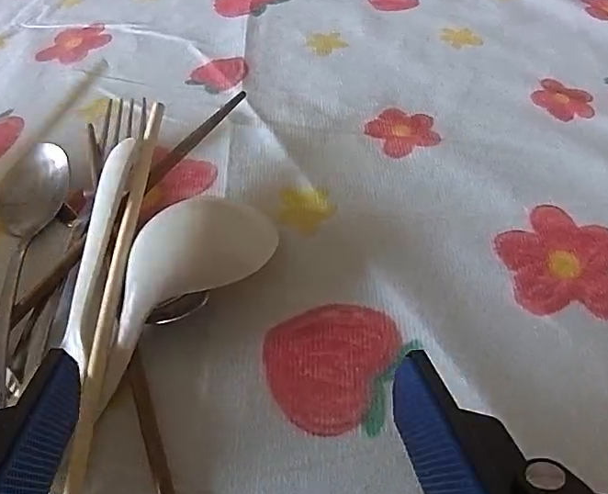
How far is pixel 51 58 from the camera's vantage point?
1.126ft

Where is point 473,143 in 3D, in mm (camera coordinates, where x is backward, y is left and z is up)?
(-252, -79, 47)

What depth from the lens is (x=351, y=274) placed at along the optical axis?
0.688 ft

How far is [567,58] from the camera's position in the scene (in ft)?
0.970

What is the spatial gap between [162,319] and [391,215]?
0.099m

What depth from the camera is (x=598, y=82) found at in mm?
280

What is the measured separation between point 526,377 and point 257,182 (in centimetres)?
13.8

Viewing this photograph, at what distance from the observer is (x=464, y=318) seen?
0.194 metres

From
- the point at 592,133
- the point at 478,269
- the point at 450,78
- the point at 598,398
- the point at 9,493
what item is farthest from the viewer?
the point at 450,78

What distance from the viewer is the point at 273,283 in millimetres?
210

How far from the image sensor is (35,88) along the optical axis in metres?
0.318

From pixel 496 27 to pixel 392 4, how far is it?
71mm

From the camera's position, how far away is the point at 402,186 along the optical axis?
0.777 feet

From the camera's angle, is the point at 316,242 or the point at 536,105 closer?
the point at 316,242

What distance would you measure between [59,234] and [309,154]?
119mm

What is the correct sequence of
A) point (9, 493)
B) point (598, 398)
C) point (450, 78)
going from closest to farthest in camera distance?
point (9, 493)
point (598, 398)
point (450, 78)

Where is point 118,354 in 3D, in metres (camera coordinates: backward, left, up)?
(-0.182, 0.062, -0.037)

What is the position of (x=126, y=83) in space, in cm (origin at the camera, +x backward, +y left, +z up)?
(-31.0, 10.3, 9.6)

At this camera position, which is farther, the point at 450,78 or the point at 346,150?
the point at 450,78

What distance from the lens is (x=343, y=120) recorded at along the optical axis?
26.9 centimetres

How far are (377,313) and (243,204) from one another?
7.7cm

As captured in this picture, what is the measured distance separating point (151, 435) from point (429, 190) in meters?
0.147

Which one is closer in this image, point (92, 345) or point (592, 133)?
point (92, 345)
